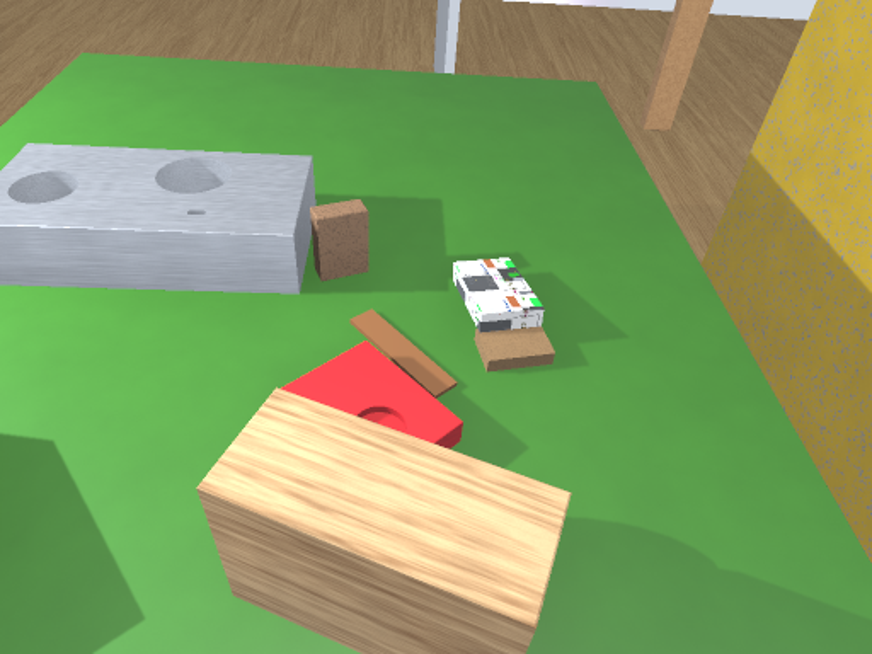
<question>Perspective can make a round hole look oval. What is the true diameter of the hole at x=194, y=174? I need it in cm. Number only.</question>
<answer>5.4</answer>
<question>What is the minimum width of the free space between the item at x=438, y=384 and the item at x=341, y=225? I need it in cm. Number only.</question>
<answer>4.4</answer>
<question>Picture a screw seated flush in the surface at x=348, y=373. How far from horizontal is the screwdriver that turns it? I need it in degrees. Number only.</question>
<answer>90</answer>
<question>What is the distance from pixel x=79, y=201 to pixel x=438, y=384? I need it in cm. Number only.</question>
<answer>27.7</answer>
